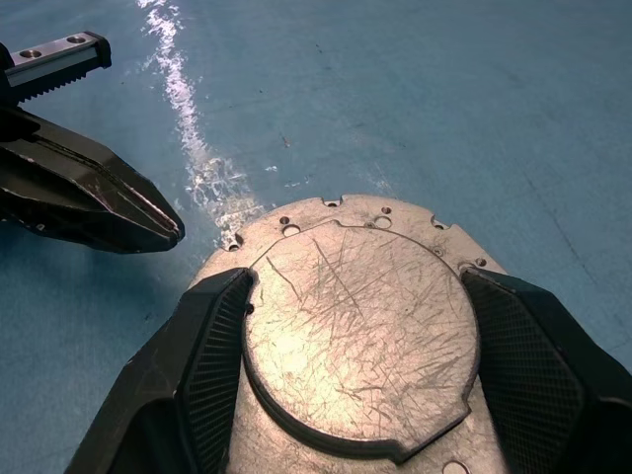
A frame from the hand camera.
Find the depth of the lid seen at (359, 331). 9cm or so.
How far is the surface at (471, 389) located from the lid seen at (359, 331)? About 3cm, straight-line.
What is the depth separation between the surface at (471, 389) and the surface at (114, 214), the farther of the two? It's 3cm deeper.
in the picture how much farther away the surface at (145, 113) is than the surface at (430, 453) The surface at (145, 113) is 14cm farther back.
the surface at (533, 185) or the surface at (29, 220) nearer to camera The closer one is the surface at (29, 220).
